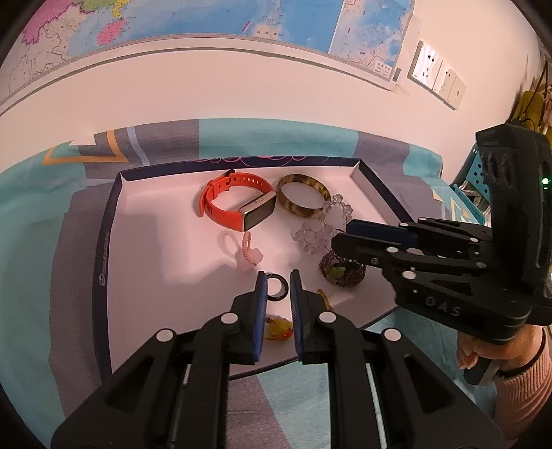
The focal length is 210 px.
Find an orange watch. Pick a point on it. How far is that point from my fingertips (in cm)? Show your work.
Where the fingertips would meet: at (277, 278), depth ≈ 13.1 cm
Orange watch: at (242, 219), depth ≈ 17.1 cm
Forward = object depth − fingertip depth = 17.1 − 13.1 = 4.0 cm
Right of the fingertips ≈ -2.9 cm
Down from the fingertips ≈ -3.8 cm
Distance = √(forward² + right² + down²) = √(4.0² + (-2.9)² + (-3.8)²) = 6.2 cm
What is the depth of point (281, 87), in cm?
24.1
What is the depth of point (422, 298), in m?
0.083
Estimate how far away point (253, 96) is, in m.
0.239
